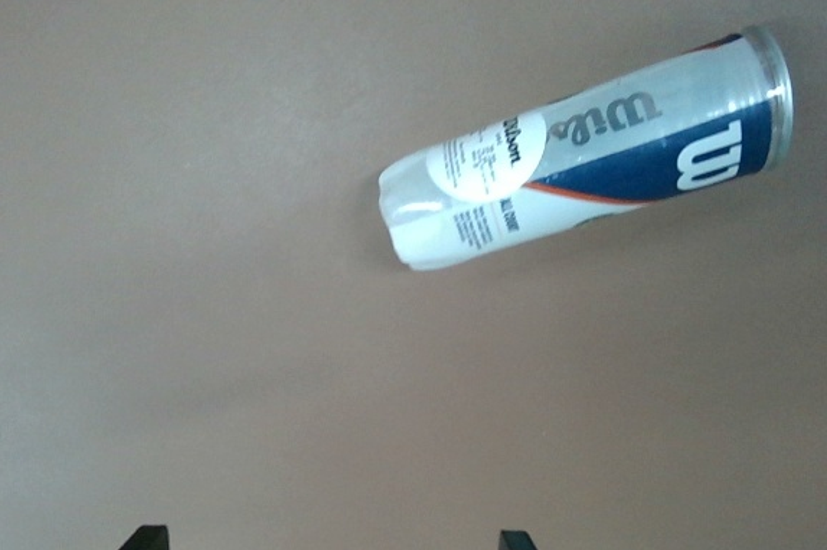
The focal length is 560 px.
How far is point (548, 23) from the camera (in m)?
0.337
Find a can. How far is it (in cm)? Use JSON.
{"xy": [700, 120], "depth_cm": 28.1}
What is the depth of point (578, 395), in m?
0.433
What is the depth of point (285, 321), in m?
0.458
